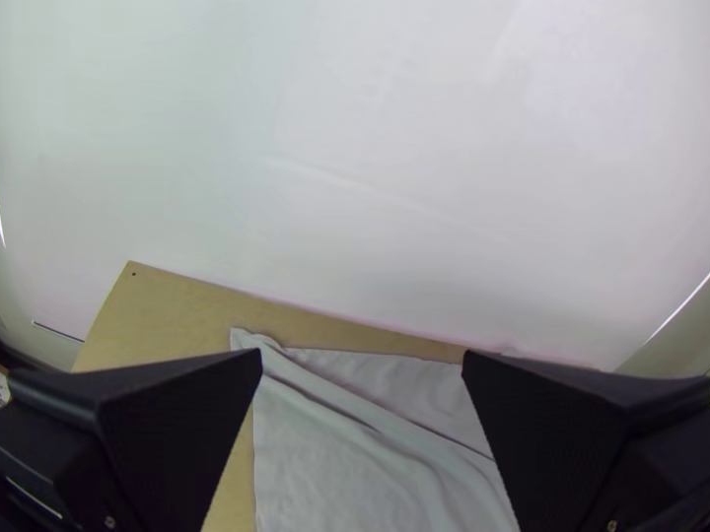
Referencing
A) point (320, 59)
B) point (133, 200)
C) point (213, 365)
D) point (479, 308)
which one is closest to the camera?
point (213, 365)

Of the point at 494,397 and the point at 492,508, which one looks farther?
the point at 492,508

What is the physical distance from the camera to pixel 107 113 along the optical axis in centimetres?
34.3

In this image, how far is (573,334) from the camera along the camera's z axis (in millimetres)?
727

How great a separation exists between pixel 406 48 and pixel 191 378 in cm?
39.6

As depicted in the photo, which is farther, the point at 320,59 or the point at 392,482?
the point at 392,482

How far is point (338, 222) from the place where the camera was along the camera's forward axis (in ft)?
1.61

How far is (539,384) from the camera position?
0.07 meters

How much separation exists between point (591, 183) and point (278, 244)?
516 mm

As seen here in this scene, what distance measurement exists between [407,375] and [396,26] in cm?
52.8

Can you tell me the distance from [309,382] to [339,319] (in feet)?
0.47

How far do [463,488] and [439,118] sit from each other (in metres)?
0.54

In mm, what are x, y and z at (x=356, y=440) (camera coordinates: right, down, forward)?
(1, 248, 438)

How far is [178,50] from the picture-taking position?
309 millimetres

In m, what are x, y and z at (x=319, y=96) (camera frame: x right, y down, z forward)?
(-0.044, -0.203, 0.369)

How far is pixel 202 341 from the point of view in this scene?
1.518 feet

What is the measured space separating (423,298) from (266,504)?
42.6 centimetres

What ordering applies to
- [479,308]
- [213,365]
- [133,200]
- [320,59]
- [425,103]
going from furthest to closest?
1. [479,308]
2. [133,200]
3. [425,103]
4. [320,59]
5. [213,365]

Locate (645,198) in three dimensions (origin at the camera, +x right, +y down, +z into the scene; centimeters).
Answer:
(54.7, -13.1, 46.0)

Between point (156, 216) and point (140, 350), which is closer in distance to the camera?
point (140, 350)

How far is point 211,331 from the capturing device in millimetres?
481

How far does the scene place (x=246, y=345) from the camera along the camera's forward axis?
490mm

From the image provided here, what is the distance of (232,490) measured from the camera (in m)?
0.33
